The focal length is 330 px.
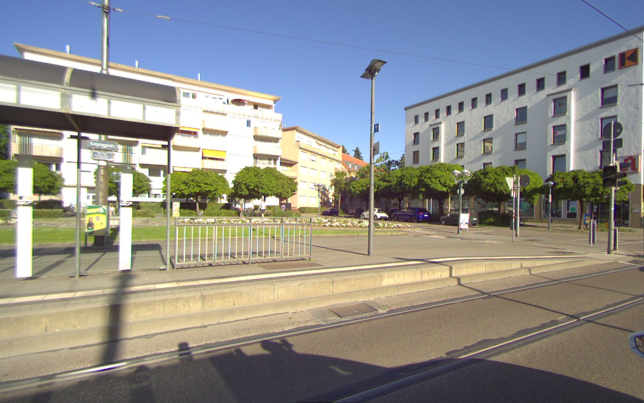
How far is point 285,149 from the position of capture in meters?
63.6

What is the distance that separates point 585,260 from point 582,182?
67.4 ft

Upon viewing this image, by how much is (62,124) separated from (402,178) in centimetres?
3520

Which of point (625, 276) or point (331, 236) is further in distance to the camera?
point (331, 236)

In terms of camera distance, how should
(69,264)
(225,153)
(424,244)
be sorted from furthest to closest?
(225,153) → (424,244) → (69,264)

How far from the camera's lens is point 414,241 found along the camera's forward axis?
41.5 feet

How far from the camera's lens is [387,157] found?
62.6m

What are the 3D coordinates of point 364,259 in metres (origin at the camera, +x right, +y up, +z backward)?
(0.87, -1.17, -7.24)

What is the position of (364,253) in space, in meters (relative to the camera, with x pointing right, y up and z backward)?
(0.98, -1.18, -8.22)

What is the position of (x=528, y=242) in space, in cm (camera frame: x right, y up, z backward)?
(885, -161, -1432)

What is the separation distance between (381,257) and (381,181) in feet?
120

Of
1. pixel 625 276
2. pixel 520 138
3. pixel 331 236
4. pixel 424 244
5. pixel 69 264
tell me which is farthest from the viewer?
pixel 520 138

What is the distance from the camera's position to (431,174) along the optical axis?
35.6 metres

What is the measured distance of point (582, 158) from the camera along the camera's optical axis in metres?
34.2

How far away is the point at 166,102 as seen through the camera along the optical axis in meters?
4.70

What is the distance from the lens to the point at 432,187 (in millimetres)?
37736

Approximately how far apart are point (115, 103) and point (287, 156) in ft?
195

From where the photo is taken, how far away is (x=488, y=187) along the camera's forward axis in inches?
1296

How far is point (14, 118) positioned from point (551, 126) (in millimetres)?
44938

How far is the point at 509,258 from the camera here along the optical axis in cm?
799

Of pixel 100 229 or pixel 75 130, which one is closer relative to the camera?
pixel 75 130

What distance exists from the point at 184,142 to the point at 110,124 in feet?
146

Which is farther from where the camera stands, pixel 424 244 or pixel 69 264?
pixel 424 244
